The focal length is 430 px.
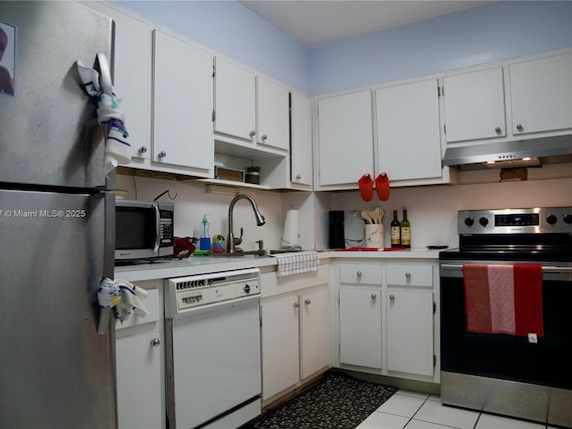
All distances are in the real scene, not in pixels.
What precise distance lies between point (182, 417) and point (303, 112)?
239 centimetres

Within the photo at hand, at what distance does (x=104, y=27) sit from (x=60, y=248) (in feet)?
2.09

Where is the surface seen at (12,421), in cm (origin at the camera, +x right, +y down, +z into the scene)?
(-65, 49, 101)

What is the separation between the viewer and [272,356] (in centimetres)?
249

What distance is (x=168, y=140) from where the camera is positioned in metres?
2.24

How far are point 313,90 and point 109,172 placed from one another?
2.89 m

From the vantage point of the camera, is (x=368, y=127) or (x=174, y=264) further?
(x=368, y=127)

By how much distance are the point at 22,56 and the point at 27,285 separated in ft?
1.84

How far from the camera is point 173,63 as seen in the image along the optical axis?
2.28 m

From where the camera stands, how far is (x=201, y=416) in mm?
1936

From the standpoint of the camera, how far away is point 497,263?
254 centimetres

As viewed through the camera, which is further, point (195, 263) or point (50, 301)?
point (195, 263)

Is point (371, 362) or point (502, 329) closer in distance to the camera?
point (502, 329)

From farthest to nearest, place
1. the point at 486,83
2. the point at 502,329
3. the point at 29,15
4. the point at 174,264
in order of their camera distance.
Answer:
the point at 486,83
the point at 502,329
the point at 174,264
the point at 29,15

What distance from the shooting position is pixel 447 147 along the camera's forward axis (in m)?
3.04

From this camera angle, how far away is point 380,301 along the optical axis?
9.80 ft

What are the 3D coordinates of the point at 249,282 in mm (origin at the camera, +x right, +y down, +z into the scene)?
(-190, 359, 2255)

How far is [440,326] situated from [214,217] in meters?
1.63

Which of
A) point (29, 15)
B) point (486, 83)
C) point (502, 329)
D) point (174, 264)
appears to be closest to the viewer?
point (29, 15)

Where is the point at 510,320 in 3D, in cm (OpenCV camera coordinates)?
(127, 60, 245)

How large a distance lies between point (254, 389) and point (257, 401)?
0.28 feet

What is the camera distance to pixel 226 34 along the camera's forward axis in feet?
9.69

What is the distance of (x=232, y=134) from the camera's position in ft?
8.82
